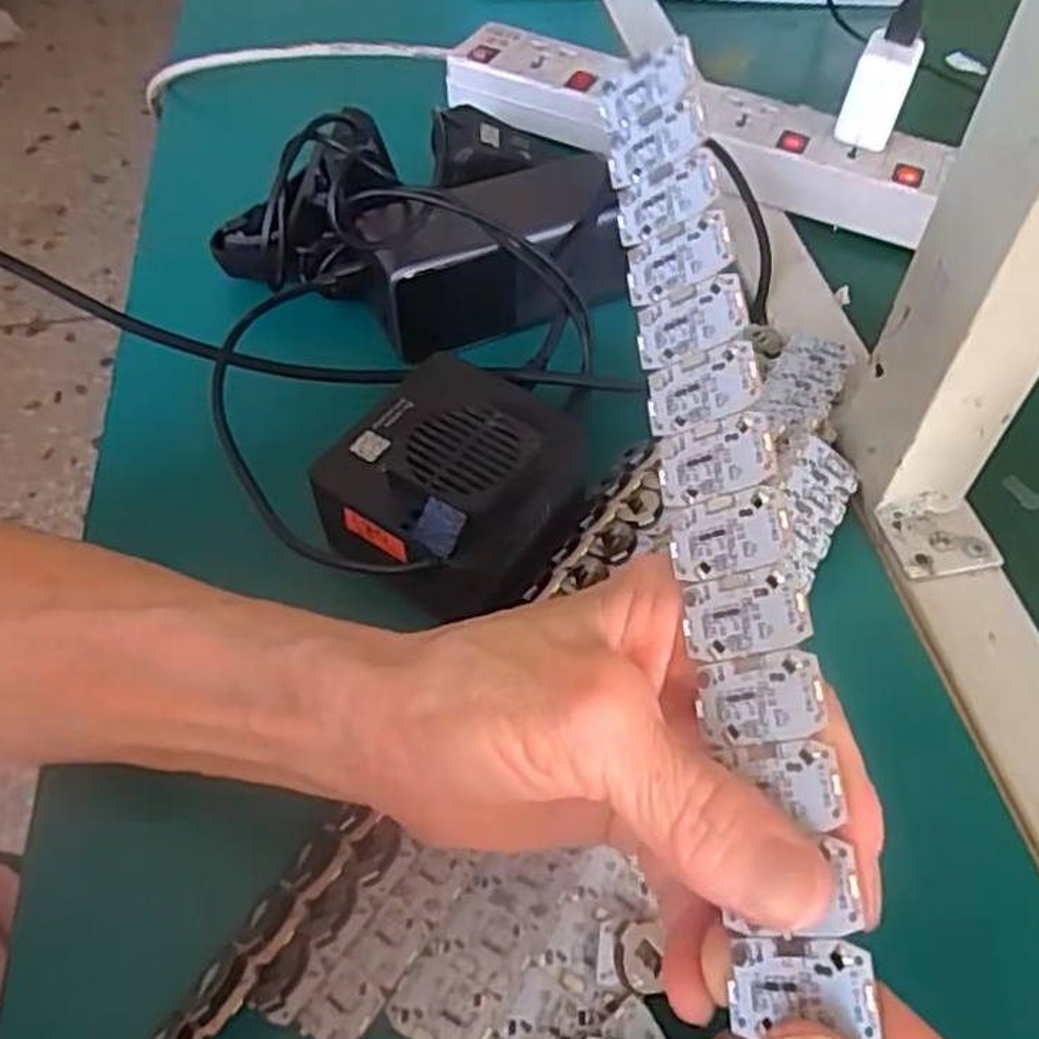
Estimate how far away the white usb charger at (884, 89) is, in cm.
45.7
